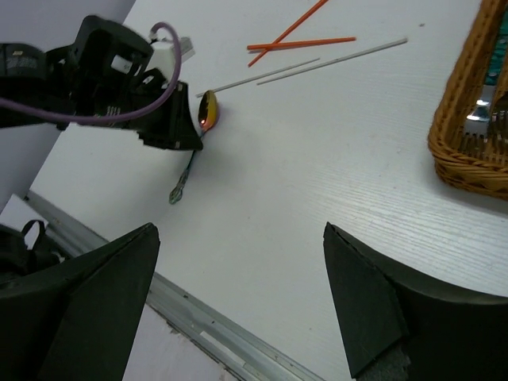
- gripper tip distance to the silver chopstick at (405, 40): 43.0 centimetres
